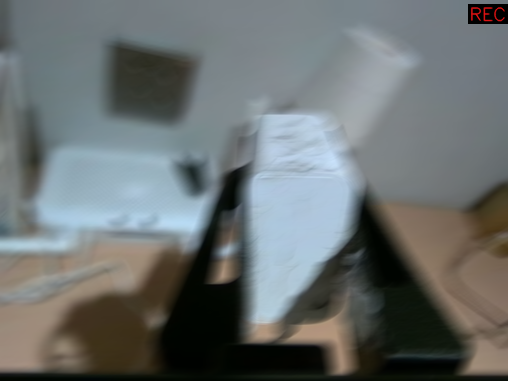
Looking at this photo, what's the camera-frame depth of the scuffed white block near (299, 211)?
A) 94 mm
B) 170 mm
A
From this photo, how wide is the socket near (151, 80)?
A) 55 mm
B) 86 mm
B
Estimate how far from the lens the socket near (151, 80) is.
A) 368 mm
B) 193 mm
A
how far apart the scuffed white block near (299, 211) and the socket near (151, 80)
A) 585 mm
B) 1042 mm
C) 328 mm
C
